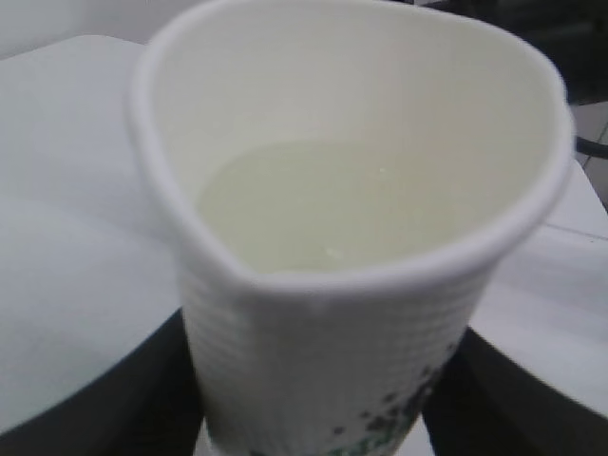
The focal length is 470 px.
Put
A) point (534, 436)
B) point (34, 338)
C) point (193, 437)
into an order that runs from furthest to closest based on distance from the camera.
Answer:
1. point (34, 338)
2. point (193, 437)
3. point (534, 436)

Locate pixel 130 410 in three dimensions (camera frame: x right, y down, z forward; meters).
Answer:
(-0.026, 0.030, 0.072)

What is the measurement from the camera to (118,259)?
228 mm

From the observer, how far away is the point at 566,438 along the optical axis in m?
0.06

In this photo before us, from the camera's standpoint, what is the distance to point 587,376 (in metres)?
0.21

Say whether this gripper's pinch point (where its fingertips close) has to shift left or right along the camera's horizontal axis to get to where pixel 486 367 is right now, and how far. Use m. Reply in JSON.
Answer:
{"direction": "right", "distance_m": 0.030}

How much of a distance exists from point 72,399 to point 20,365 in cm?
13.0

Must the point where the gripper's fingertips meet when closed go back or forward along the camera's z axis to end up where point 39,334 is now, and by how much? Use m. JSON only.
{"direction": "forward", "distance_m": 0.072}

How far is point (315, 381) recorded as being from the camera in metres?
0.07

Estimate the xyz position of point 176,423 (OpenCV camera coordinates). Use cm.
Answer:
(-2.5, 4.1, 9.3)

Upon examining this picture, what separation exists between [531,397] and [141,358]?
0.07 m

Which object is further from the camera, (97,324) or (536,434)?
(97,324)

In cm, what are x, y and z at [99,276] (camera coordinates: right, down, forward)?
(-9.5, 3.0, 21.9)

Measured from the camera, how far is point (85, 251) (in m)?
0.23

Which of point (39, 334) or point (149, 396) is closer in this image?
point (149, 396)

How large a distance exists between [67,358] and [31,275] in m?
0.05

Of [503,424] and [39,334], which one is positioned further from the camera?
[39,334]

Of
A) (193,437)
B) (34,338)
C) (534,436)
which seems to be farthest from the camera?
(34,338)

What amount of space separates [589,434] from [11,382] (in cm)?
18.7

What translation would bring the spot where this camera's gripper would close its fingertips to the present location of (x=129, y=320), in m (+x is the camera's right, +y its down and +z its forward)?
(-0.078, 0.012, 0.084)

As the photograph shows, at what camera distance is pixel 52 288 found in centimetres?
21.0

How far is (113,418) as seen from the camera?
0.228 feet

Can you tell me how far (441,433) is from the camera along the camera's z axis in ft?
0.33

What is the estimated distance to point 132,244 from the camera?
0.778 ft

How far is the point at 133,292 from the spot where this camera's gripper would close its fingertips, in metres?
0.12

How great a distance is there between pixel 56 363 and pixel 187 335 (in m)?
0.12
